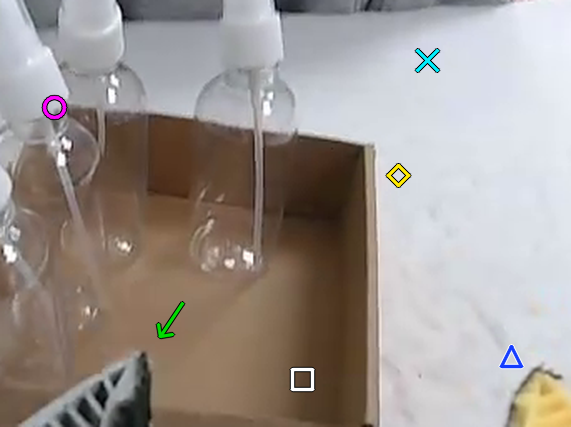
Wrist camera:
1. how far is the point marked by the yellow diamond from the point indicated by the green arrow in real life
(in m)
Approximately 0.161 meters
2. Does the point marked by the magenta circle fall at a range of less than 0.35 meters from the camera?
Yes
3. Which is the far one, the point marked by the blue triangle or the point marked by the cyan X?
The point marked by the cyan X
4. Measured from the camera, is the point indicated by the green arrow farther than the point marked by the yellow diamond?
No
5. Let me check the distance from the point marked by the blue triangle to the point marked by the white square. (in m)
Approximately 0.089 meters
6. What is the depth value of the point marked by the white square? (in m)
Approximately 0.320 meters
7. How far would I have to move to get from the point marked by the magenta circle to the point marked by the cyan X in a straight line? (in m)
Approximately 0.316 meters
